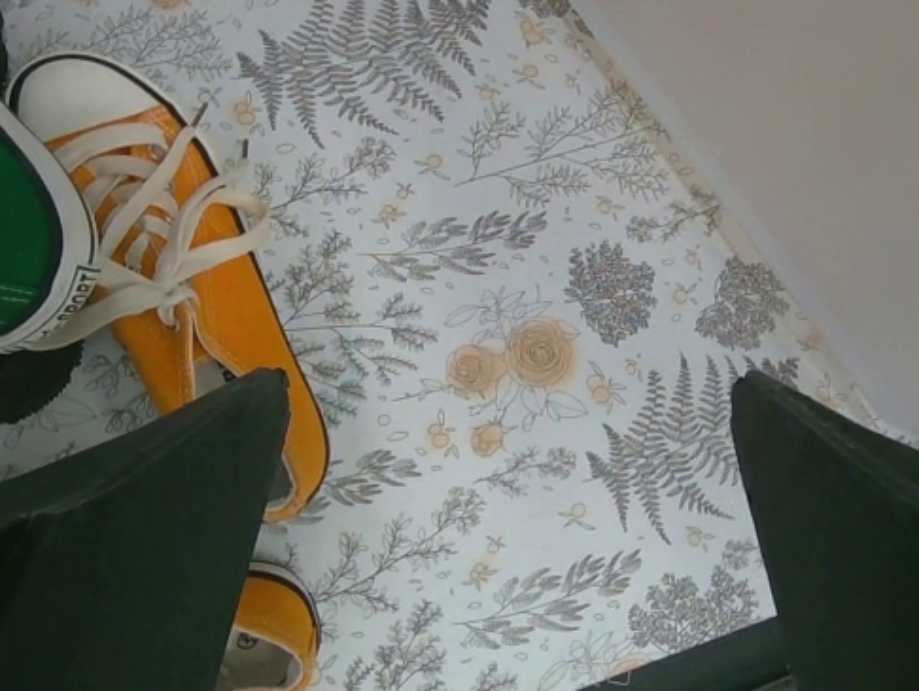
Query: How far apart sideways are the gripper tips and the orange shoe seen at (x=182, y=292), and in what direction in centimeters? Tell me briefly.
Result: About 14.1 cm left, I think.
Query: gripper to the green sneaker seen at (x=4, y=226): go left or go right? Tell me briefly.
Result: The green sneaker seen at (x=4, y=226)? left.
